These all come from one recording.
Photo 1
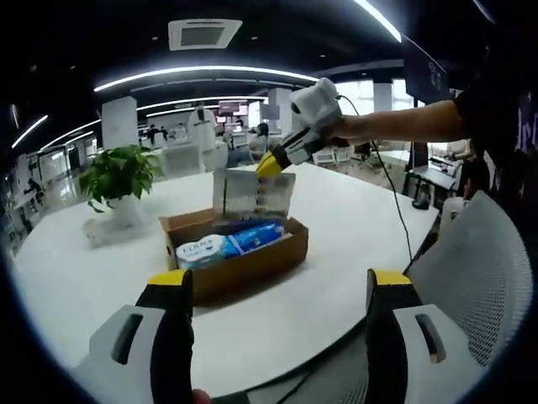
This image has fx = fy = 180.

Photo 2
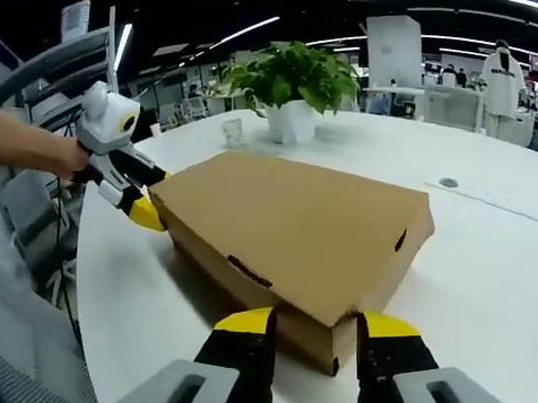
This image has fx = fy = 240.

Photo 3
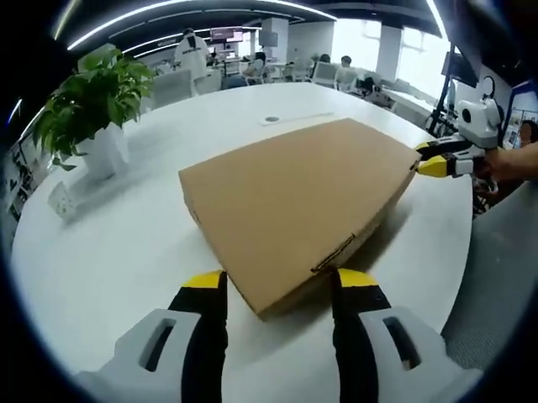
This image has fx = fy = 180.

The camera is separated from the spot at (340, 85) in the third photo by 275.8 cm.
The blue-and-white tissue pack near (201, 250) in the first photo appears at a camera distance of 34.0 cm.
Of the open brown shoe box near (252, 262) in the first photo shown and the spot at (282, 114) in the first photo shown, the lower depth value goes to the open brown shoe box near (252, 262) in the first photo shown.
